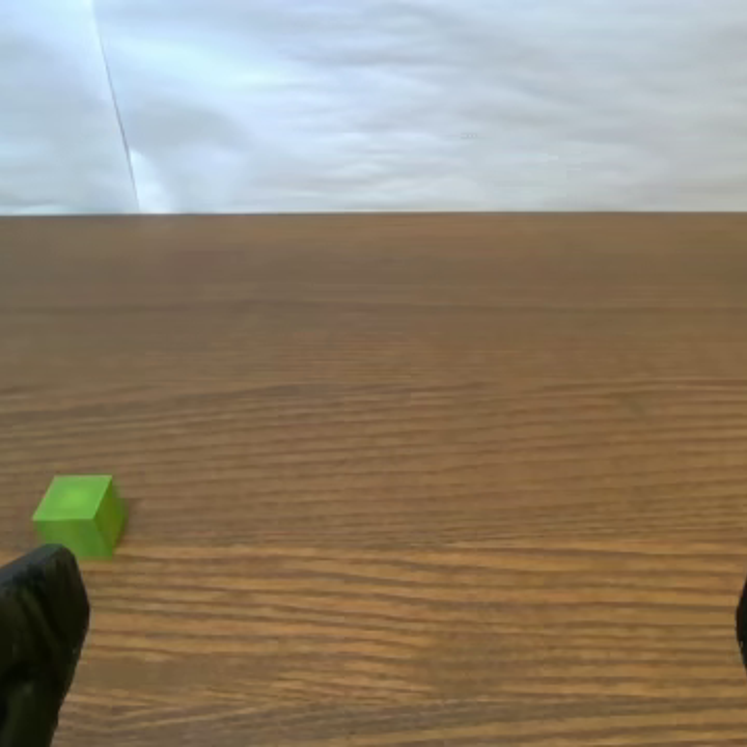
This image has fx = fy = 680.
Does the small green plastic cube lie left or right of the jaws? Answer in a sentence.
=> I'm going with left.
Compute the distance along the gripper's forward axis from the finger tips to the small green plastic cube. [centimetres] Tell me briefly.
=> Still 15.3 centimeters.
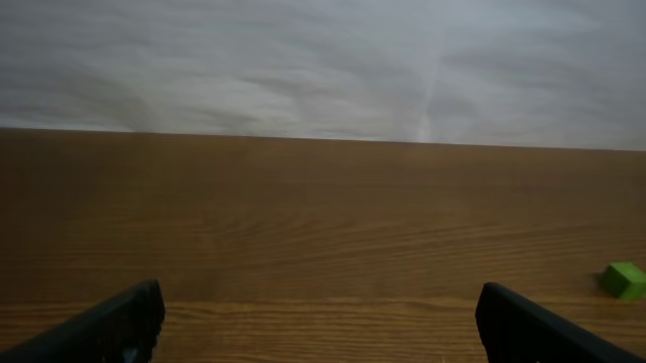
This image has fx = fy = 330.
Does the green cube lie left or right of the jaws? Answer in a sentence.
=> I'm going with right.
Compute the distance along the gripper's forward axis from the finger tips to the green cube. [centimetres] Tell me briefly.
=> Still 20.0 centimeters.
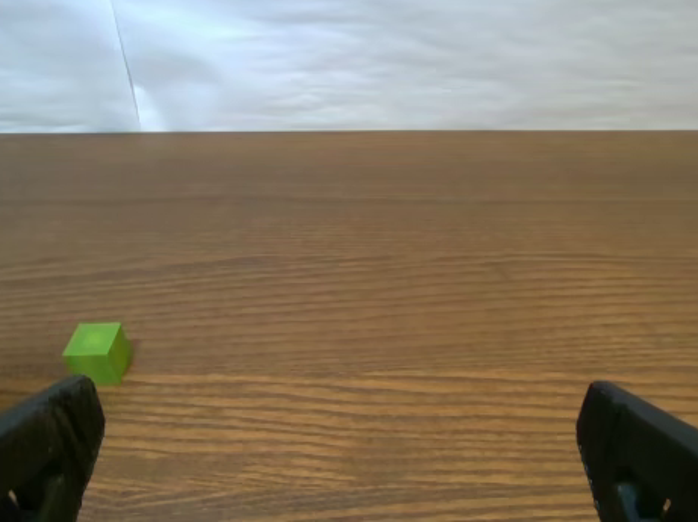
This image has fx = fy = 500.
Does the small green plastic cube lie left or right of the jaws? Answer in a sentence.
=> I'm going with left.
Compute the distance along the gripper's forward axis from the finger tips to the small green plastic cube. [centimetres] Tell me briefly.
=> Still 15.3 centimeters.
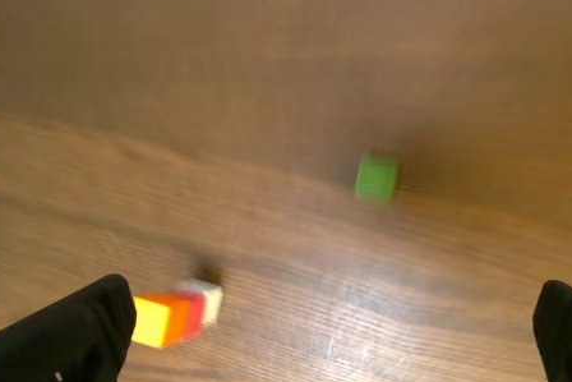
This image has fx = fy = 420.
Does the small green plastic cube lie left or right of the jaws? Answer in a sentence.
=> I'm going with right.
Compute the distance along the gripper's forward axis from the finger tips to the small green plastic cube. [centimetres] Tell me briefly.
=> Still 19.2 centimeters.
